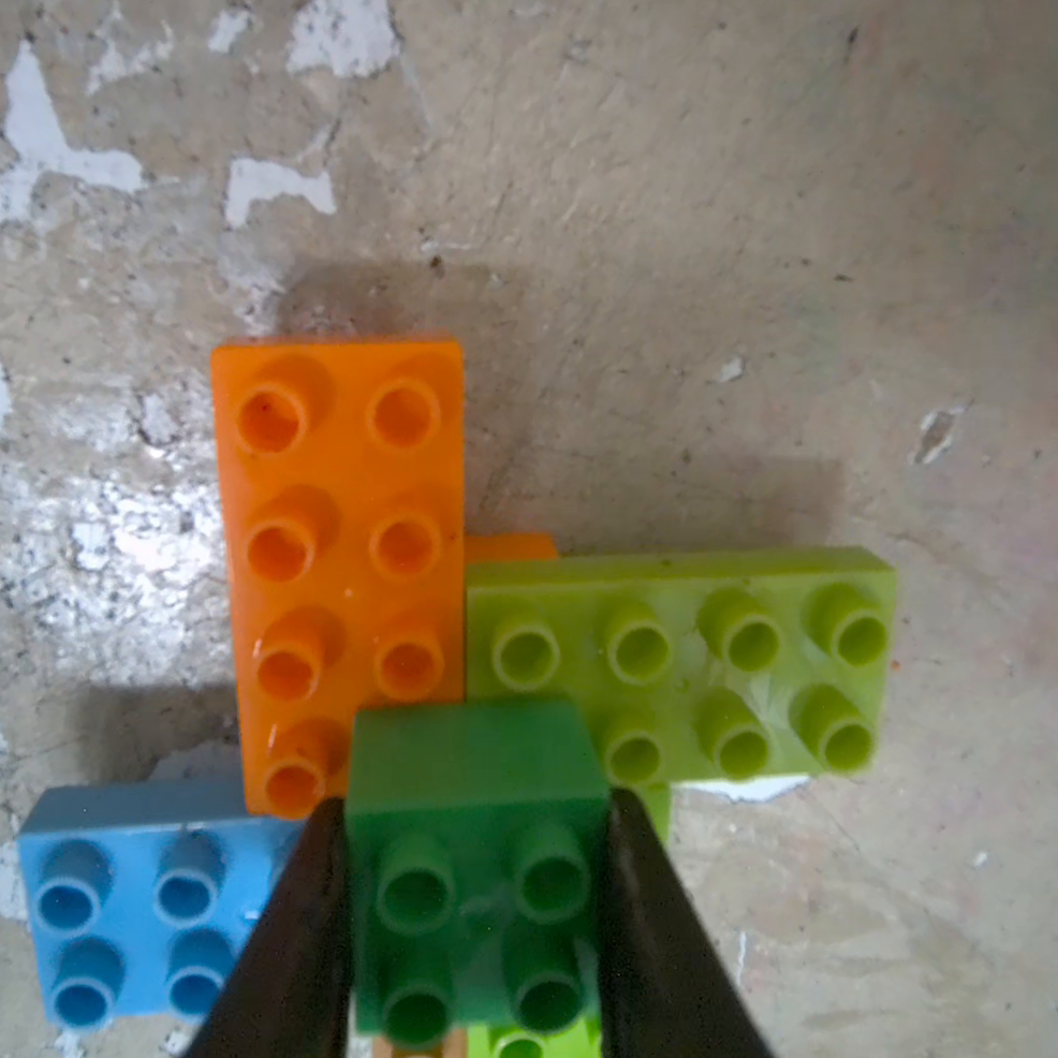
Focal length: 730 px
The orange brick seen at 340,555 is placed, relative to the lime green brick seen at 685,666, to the left in this shot.
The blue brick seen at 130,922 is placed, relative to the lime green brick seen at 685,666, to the left in this shot.
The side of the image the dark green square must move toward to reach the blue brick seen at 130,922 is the left.
